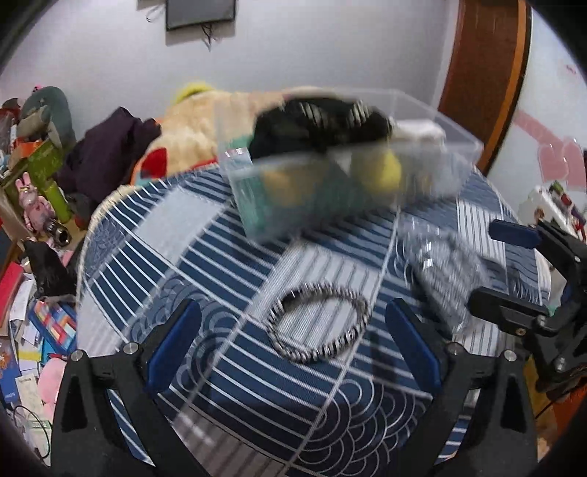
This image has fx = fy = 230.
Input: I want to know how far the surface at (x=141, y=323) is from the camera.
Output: 13.1 cm
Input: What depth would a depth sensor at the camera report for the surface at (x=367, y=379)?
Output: 11.3 cm
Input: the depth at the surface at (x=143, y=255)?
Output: 16.7 cm
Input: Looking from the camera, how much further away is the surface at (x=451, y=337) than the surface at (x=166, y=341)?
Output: 5.3 cm
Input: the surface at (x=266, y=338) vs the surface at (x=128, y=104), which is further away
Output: The surface at (x=128, y=104)
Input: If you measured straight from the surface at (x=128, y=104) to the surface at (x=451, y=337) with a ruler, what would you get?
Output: 165.4 cm
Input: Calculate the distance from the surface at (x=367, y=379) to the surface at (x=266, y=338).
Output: 6.9 cm
